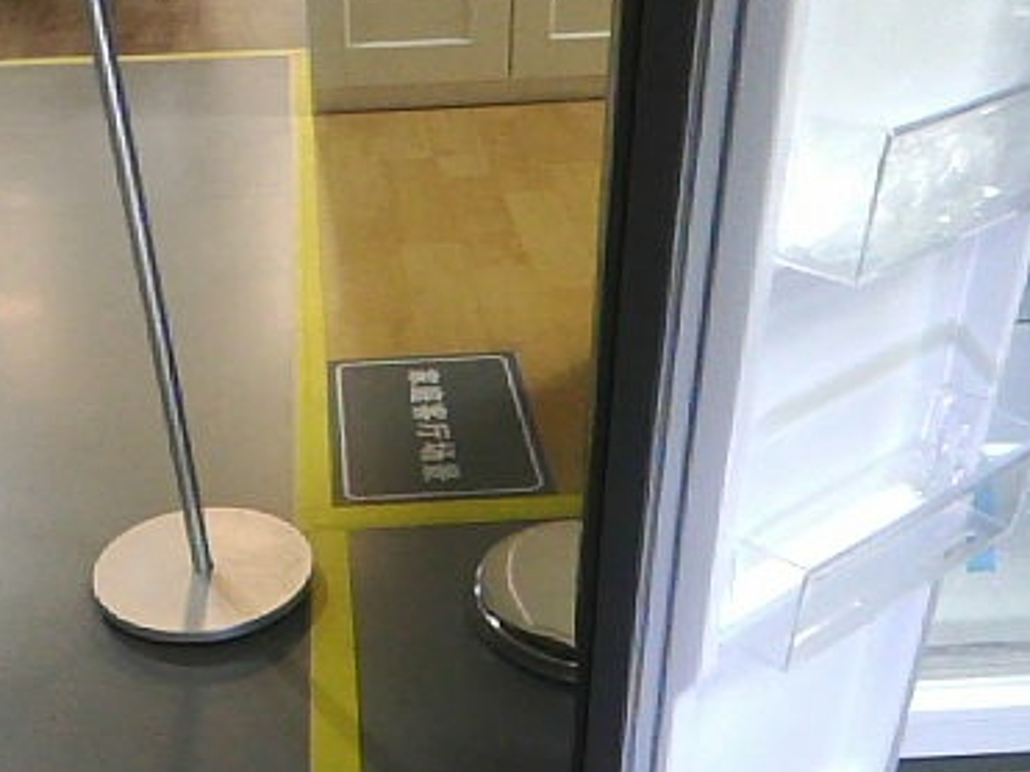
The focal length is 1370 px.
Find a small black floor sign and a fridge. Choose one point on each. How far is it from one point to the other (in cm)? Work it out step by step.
Small black floor sign: pixel (431, 429), depth ≈ 203.1 cm
Fridge: pixel (945, 470), depth ≈ 103.7 cm
Difference across the image ≈ 37.1 cm
Depth difference = 203.1 − 103.7 = 99.4 cm
Distance = √(difference across the image² + depth difference²) = √(37.1² + 99.4²) = 106.1 cm
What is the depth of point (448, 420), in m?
2.05
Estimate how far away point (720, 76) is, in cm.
71.3
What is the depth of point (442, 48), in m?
3.38
